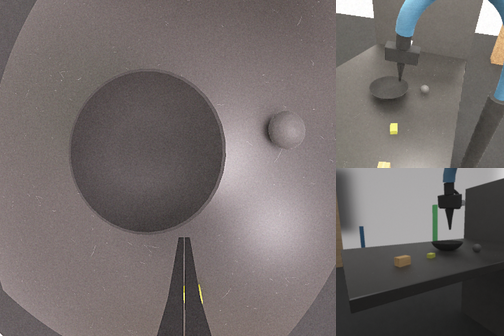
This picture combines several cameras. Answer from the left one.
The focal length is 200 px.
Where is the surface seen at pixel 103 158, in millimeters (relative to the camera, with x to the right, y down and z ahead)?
(-75, -11, 217)

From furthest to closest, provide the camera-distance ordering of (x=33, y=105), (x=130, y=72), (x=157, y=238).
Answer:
(x=33, y=105)
(x=157, y=238)
(x=130, y=72)

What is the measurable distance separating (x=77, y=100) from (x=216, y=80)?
176 mm

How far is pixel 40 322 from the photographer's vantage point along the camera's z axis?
141.7 cm

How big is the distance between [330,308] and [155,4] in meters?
1.85

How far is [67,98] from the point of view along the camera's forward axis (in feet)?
0.77

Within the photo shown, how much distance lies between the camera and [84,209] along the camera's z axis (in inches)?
9.47

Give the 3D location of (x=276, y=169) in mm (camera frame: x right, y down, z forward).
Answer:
(117, 2, 190)

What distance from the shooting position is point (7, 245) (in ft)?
0.98

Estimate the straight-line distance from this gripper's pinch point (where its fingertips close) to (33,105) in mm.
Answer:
300

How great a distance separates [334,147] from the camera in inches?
6.77

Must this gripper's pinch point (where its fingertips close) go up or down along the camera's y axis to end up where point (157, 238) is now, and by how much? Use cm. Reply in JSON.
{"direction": "down", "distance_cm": 4.1}

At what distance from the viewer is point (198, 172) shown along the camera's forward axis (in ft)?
0.63

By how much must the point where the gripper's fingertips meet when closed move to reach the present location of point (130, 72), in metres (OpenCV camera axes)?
(-0.047, -0.135, 0.064)

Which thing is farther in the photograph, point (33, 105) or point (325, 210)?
point (33, 105)

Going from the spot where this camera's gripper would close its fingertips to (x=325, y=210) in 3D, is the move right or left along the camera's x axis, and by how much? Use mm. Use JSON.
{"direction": "right", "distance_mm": 182}

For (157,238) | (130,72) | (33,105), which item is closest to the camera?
(130,72)

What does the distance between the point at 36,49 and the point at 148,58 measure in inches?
8.78

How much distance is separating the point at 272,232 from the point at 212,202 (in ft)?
0.27

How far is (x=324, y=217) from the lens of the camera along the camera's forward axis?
18.0cm

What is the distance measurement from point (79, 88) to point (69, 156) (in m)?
0.10

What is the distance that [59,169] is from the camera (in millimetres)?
245

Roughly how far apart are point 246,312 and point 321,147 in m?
0.24

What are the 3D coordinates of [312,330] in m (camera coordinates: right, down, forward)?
(1.091, 1.295, 0.847)

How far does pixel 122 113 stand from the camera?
210 millimetres
